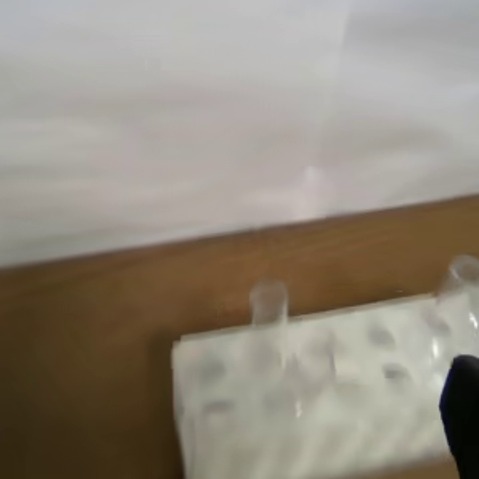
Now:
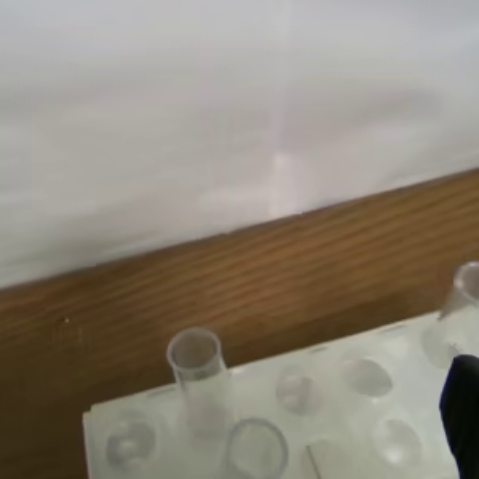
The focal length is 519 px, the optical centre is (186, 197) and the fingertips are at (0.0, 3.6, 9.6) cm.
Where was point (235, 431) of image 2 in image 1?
[289, 365]
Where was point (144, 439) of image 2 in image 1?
[217, 368]
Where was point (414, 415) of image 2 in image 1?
[413, 367]
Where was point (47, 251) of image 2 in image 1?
[112, 228]
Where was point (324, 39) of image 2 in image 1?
[361, 83]
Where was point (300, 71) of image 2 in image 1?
[339, 106]
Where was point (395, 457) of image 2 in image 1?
[398, 394]
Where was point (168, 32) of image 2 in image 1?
[242, 67]
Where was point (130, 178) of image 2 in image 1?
[191, 175]
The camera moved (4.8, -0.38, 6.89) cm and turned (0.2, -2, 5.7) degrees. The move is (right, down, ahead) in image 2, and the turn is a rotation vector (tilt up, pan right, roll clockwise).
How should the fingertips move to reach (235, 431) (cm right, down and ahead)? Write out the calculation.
Match in image 1: (289, 365)
Lens distortion: small
With the camera's turn undone = (289, 365) rotated by (-0.2, 2, -5.7) degrees = (325, 356)
Parallax in x = 325 - 235 = 90 px
Pixels from centre = 325 - 186 = 139 px
Depth = (focal length × move right - pixels from centre × move ahead) / parallax = (519 × 4.8 - 139 × 6.89) / 90 = (2491.2 - 957.71) / 90 = 1533.49 / 90 = 17.0 cm
Right of the camera = (x - centre x) × depth / focal length = (235 - 186) × 17.0 / 519 = 1.6 cm
Down from the camera = (y - centre y) × depth / focal length = (431 - 197) × 17.0 / 519 = 7.7 cm
Offset = (right, down, depth) - fingertips = (1.6, 7.7, 17.0) - (0.0, 3.6, 9.6) = (1.6, 4.1, 7.4) cm
Between the fingers? no
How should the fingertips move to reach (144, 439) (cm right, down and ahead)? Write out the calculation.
Match in image 1: (217, 368)
Lens distortion: small
With the camera's turn undone = (217, 368) rotated by (-0.2, 2, -5.7) degrees = (252, 366)
Parallax in x = 252 - 144 = 108 px
Pixels from centre = 252 - 186 = 66 px
Depth = (focal length × move right - pixels from centre × move ahead) / parallax = (519 × 4.8 - 66 × 6.89) / 108 = (2491.2 - 454.74) / 108 = 2036.46 / 108 = 18.9 cm
Right of the camera = (x - centre x) × depth / focal length = (144 - 186) × 18.9 / 519 = -1.5 cm
Down from the camera = (y - centre y) × depth / focal length = (439 - 197) × 18.9 / 519 = 8.8 cm
Offset = (right, down, depth) - fingertips = (-1.5, 8.8, 18.9) - (0.0, 3.6, 9.6) = (-1.5, 5.2, 9.3) cm
Between the fingers? no
